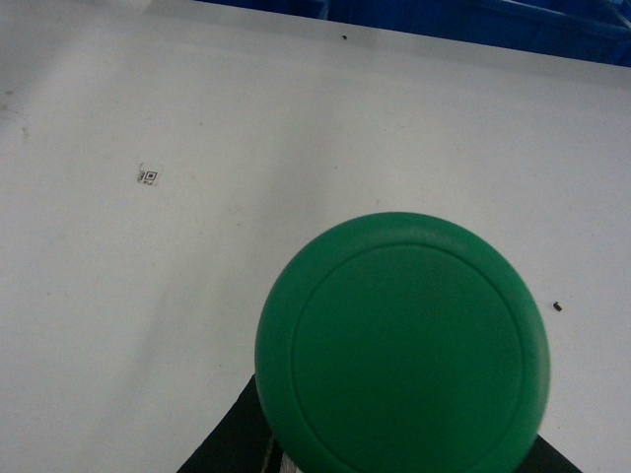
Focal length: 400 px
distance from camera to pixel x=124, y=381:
0.217 m
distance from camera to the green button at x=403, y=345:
0.061 m
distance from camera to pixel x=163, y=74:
0.345 m
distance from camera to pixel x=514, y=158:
0.322 m
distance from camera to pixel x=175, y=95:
0.332 m
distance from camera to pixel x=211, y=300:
0.244 m
